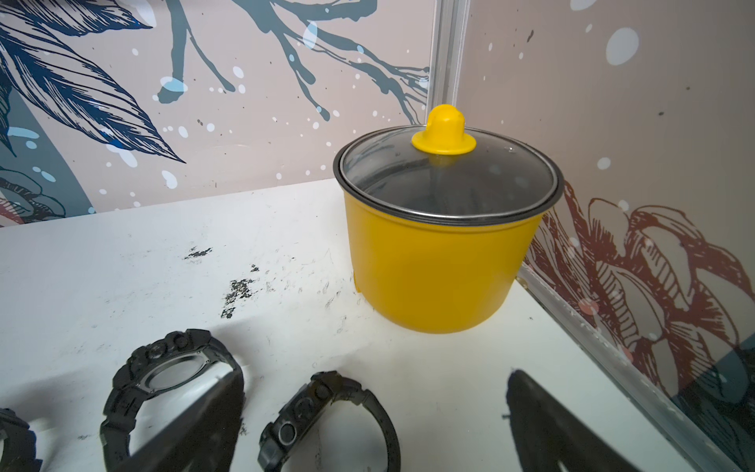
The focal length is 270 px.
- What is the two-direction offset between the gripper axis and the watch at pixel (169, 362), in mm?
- Left 136 mm and down 60 mm
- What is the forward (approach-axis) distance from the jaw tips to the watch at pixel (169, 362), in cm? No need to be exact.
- About 6 cm
